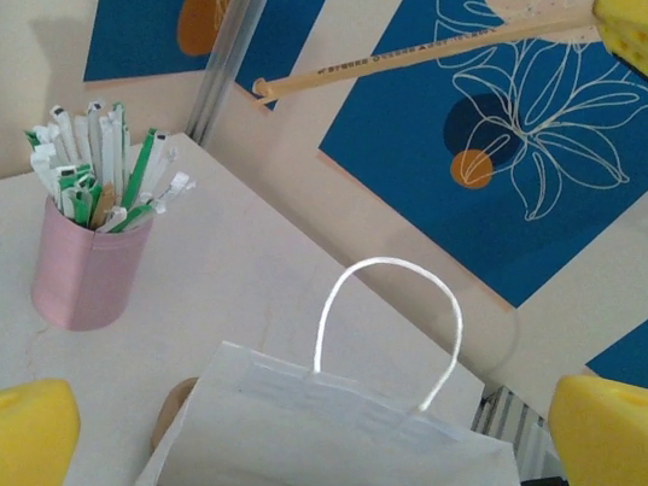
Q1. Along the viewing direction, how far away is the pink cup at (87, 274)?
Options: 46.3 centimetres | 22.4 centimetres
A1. 46.3 centimetres

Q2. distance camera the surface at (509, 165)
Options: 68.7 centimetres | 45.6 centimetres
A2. 68.7 centimetres

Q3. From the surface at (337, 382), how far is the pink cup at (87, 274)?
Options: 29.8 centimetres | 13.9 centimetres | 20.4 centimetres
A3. 29.8 centimetres

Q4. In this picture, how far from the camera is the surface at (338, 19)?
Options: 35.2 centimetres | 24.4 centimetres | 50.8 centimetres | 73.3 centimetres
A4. 73.3 centimetres

